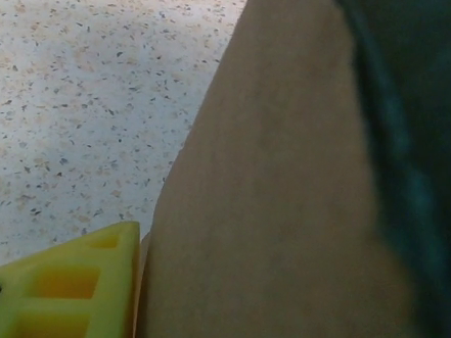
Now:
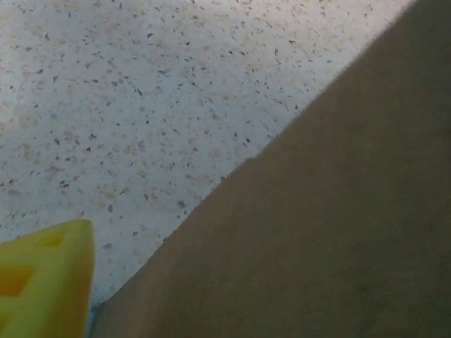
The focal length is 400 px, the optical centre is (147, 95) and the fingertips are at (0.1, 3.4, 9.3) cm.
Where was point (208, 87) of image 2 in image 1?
[181, 98]
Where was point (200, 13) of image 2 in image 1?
[171, 26]
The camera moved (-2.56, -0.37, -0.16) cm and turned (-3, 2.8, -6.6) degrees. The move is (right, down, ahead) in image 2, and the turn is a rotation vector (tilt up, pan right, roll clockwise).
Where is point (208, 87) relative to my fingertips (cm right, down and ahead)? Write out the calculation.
In image 1: (181, 98)
Lens distortion: small
Without the rotation = (181, 98) rotated by (3, -2.8, 6.6) degrees = (162, 80)
Disparity in x = 162 - 208 = -46 px
Pixels from centre = 162 - 147 = 15 px
Depth = (focal length · move right - pixels from centre · move ahead) / disparity = (400 · (-2.56) - 15 · (-0.16)) / (-46) = (-1024 - (-2.4)) / (-46) = -1021.6 / (-46) = 22.2 cm
Right of the camera = (x - centre x) · depth / focal length = (208 - 147) · 22.2 / 400 = 3.4 cm
Down from the camera = (y - centre y) · depth / focal length = (87 - 95) · 22.2 / 400 = -0.4 cm
Offset = (right, down, depth) - fingertips = (3.4, -0.4, 22.2) - (0.1, 3.4, 9.3) = (3.3, -3.8, 12.9) cm
Is that point where the fingertips would close? no
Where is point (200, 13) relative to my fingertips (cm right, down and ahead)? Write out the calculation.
In image 1: (171, 26)
Lens distortion: small
Without the rotation = (171, 26) rotated by (3, -2.8, 6.6) degrees = (161, 7)
Disparity in x = 161 - 200 = -39 px
Pixels from centre = 161 - 147 = 14 px
Depth = (focal length · move right - pixels from centre · move ahead) / disparity = (400 · (-2.56) - 14 · (-0.16)) / (-39) = (-1024 - (-2.24)) / (-39) = -1021.76 / (-39) = 26.2 cm
Right of the camera = (x - centre x) · depth / focal length = (200 - 147) · 26.2 / 400 = 3.5 cm
Down from the camera = (y - centre y) · depth / focal length = (13 - 95) · 26.2 / 400 = -5.4 cm
Offset = (right, down, depth) - fingertips = (3.5, -5.4, 26.2) - (0.1, 3.4, 9.3) = (3.4, -8.8, 16.9) cm
Is that point where the fingertips would close? no
